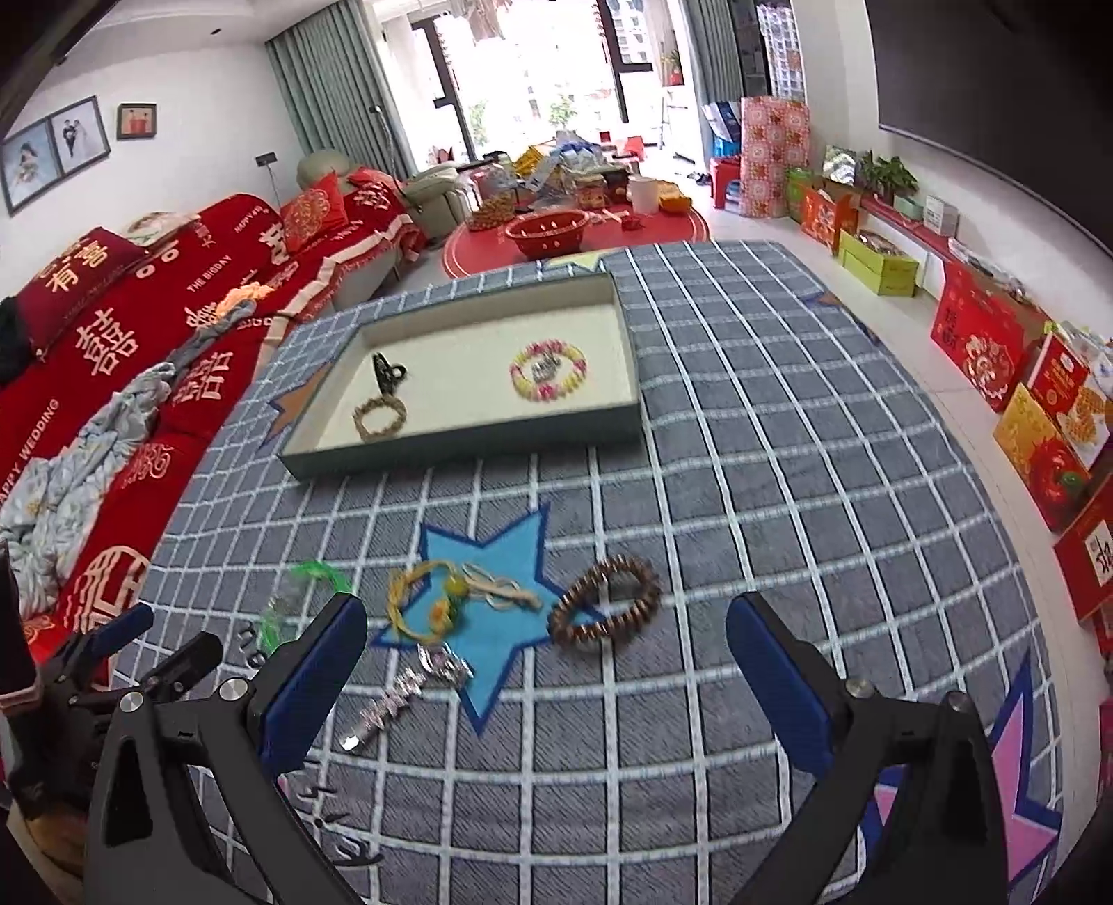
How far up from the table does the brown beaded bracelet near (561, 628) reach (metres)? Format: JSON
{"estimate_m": 0.015}
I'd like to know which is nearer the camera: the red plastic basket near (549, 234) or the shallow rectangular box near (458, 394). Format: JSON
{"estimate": "shallow rectangular box"}
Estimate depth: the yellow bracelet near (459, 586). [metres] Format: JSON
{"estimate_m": 0.228}
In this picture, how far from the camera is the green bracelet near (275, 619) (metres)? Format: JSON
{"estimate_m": 0.243}
